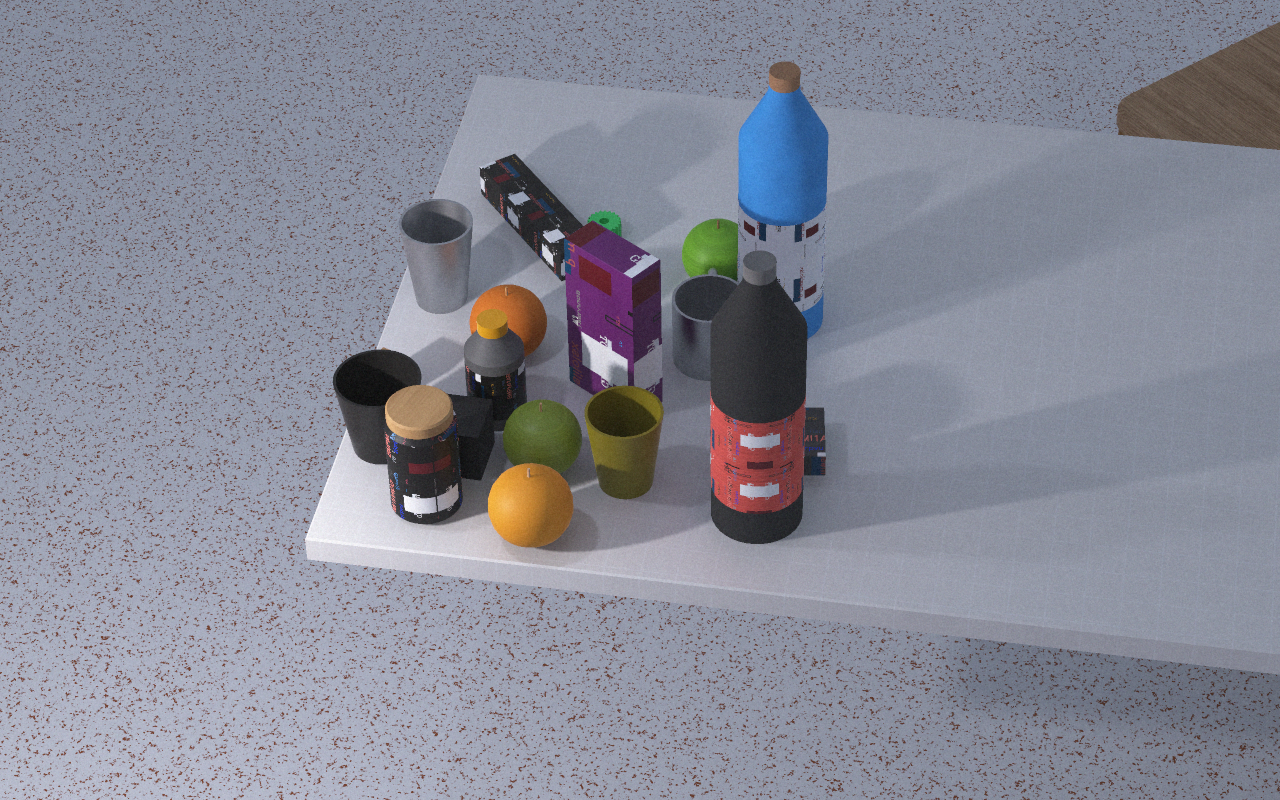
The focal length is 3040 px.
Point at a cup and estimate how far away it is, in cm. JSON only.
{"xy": [624, 439], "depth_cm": 286.4}
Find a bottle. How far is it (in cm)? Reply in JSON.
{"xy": [785, 190], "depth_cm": 296.4}
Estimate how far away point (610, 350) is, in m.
2.98
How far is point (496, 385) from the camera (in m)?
2.97
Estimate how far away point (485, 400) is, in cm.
295.7
